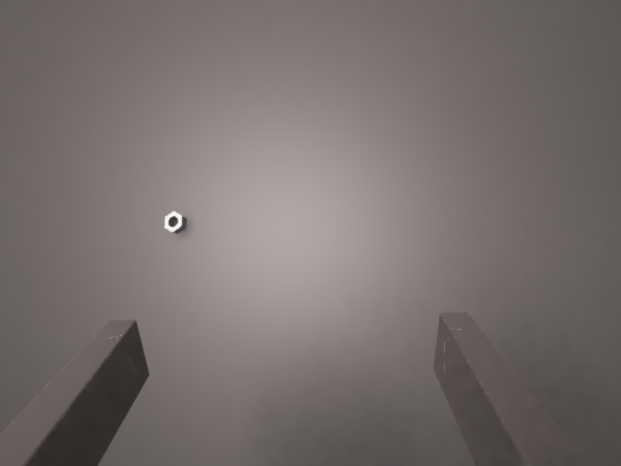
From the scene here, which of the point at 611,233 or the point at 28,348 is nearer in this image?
the point at 611,233

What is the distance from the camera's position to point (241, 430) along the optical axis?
166 millimetres

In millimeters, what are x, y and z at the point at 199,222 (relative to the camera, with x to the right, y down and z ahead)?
(-59, -5, 193)

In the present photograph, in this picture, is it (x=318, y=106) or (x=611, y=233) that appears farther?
(x=318, y=106)

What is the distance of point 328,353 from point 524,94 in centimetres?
14.9

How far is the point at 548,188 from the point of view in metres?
0.157

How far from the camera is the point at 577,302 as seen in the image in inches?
5.72

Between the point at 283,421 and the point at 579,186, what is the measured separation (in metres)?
0.163

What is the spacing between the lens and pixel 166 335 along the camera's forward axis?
0.604 ft

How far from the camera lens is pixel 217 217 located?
191 mm

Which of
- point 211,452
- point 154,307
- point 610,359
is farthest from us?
point 154,307

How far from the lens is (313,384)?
0.162 metres

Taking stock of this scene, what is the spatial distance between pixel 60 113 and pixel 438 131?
0.231 metres

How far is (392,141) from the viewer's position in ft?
0.582

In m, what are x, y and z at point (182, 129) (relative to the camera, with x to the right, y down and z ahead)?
(-0.073, -0.059, 0.209)

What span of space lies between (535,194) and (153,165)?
19.5cm

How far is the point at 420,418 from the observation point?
15.0 cm
